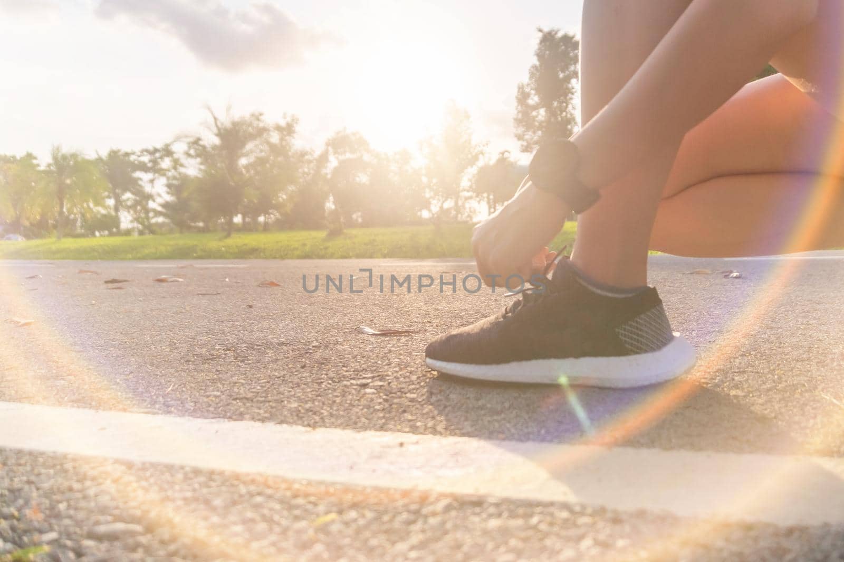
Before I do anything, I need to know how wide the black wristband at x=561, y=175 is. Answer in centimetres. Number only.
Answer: 4.1
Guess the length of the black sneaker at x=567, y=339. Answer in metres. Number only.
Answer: 0.260
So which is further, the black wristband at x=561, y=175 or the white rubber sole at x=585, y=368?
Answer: white rubber sole
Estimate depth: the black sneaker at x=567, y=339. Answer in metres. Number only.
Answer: 0.740
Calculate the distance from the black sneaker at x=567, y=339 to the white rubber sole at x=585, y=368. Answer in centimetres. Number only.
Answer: 3.5
